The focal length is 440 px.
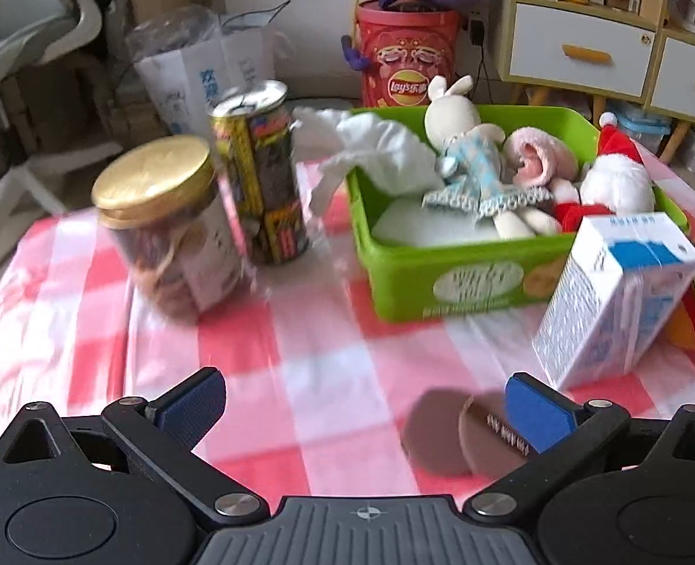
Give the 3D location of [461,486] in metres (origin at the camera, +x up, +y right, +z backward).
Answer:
(-0.108, 0.059, -0.207)

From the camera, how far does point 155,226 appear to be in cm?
23.7

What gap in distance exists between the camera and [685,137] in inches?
37.83

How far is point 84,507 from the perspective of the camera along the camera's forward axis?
0.053 meters

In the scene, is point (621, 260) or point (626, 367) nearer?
point (621, 260)

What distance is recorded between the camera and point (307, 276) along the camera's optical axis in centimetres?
32.1

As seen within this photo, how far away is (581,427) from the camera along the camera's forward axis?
0.080m

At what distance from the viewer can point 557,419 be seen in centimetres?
10.0

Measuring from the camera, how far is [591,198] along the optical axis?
0.906ft

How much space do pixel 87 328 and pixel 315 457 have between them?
8.22 inches

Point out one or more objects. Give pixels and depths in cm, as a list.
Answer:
- crumpled white cloth (375, 148): 29.4 cm
- white-and-blue paper carton (614, 296): 17.8 cm
- shallow green plastic bin (463, 285): 26.2 cm
- fuzzy pink plush (535, 159): 31.7 cm
- red-and-white checked tablecloth (346, 349): 27.4 cm
- red-and-white Santa plush (614, 180): 25.9 cm

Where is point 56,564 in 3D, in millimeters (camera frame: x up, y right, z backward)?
(-38, -40, -40)

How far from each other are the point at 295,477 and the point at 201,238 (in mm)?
152

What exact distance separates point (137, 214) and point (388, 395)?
180 millimetres

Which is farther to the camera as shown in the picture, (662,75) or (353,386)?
(662,75)

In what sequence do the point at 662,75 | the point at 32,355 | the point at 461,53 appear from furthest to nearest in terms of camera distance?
1. the point at 461,53
2. the point at 662,75
3. the point at 32,355

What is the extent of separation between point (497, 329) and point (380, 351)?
0.262ft

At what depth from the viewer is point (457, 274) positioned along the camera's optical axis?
25.4 cm
